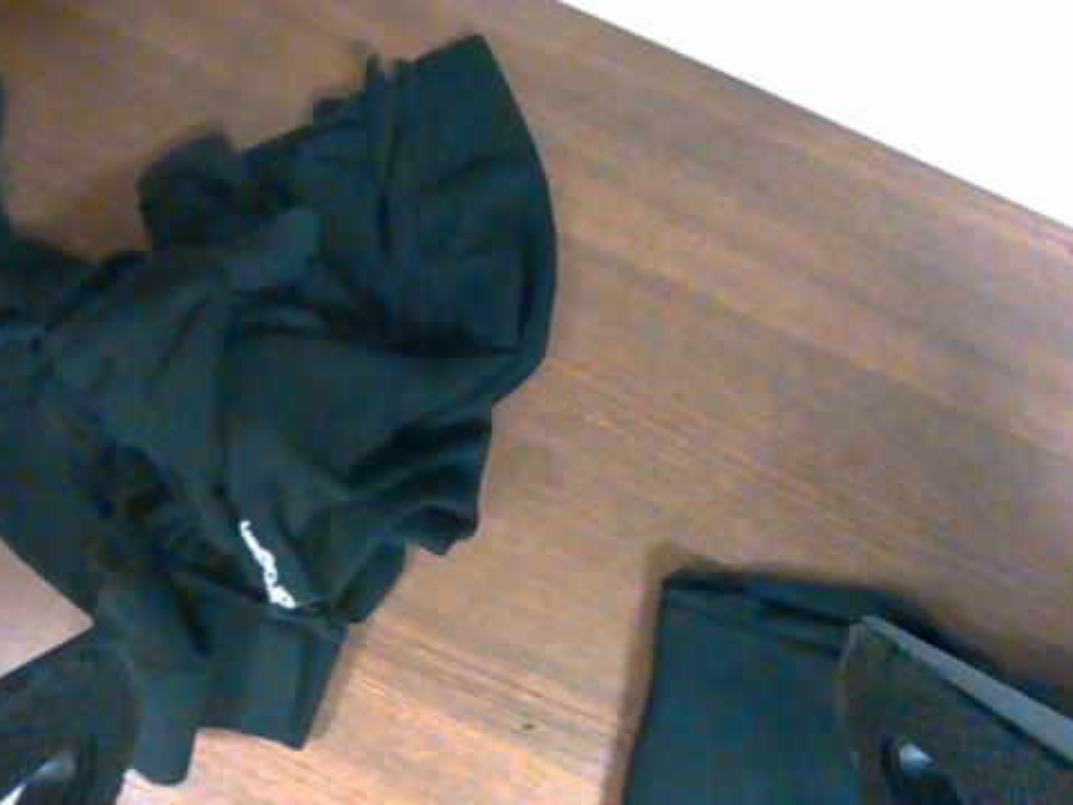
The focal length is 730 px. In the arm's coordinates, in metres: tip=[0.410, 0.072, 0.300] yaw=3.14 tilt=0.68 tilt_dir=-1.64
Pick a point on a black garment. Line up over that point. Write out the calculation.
Black garment: pixel (211, 399)
Where the gripper would land: (460, 588)
Error right in the picture ≈ -0.110 m
Error up in the picture ≈ 0.081 m
Picture right, in the arm's axes = (cos(yaw), sin(yaw)) = (cos(3.14), sin(3.14)) = (-1.000, 0.002)
Picture up, in the arm's axes = (-sin(yaw), cos(yaw)) = (-0.002, -1.000)
Move = error right × picture right + error up × picture up = -0.110 × (-1.000, 0.002) + 0.081 × (-0.002, -1.000) = (0.110, -0.081) m
Goal = tip + move = (0.410, 0.072) + (0.110, -0.081) = (0.520, -0.009) m
Distance to move = √(0.110² + (-0.081)²) = 0.137 m
Lined up before the move (within 0.02 m)? 0.137 ≥ 0.02, so no
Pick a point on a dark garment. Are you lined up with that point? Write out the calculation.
Dark garment: pixel (743, 741)
Where the gripper would land: (460, 588)
Error right in the picture ≈ 0.154 m
Error up in the picture ≈ -0.080 m
Picture right, in the arm's axes = (cos(yaw), sin(yaw)) = (cos(3.14), sin(3.14)) = (-1.000, 0.002)
Picture up, in the arm's axes = (-sin(yaw), cos(yaw)) = (-0.002, -1.000)
Move = error right × picture right + error up × picture up = 0.154 × (-1.000, 0.002) + (-0.080) × (-0.002, -1.000) = (-0.154, 0.080) m
Goal = tip + move = (0.410, 0.072) + (-0.154, 0.080) = (0.256, 0.152) m
Distance to move = √((-0.154)² + 0.080²) = 0.174 m
Lined up (within 0.02 m)? 0.174 ≥ 0.02, so no
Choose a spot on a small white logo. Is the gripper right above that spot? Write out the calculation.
Small white logo: pixel (280, 595)
Where the gripper would land: (460, 588)
Error right in the picture ≈ -0.085 m
Error up in the picture ≈ -0.003 m
Picture right, in the arm's axes = (cos(yaw), sin(yaw)) = (cos(3.14), sin(3.14)) = (-1.000, 0.002)
Picture up, in the arm's axes = (-sin(yaw), cos(yaw)) = (-0.002, -1.000)
Move = error right × picture right + error up × picture up = -0.085 × (-1.000, 0.002) + (-0.003) × (-0.002, -1.000) = (0.085, 0.003) m
Goal = tip + move = (0.410, 0.072) + (0.085, 0.003) = (0.495, 0.075) m
Distance to move = √(0.085² + 0.003²) = 0.085 m
Lined up (within 0.02 m)? 0.085 ≥ 0.02, so no
